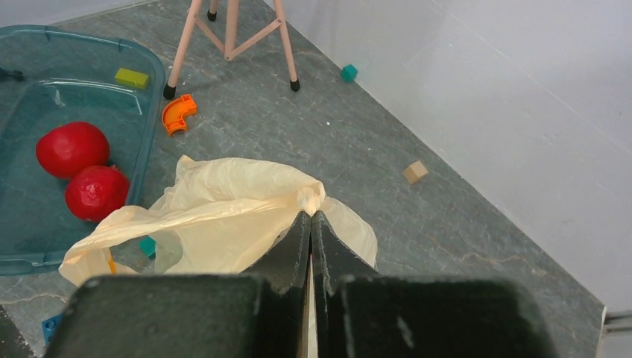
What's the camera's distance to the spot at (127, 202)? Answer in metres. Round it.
0.41 metres.
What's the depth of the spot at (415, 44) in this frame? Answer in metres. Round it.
0.61 metres.
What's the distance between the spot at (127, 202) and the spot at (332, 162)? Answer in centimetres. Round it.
34 centimetres.
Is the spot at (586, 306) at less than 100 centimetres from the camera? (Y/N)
Y.
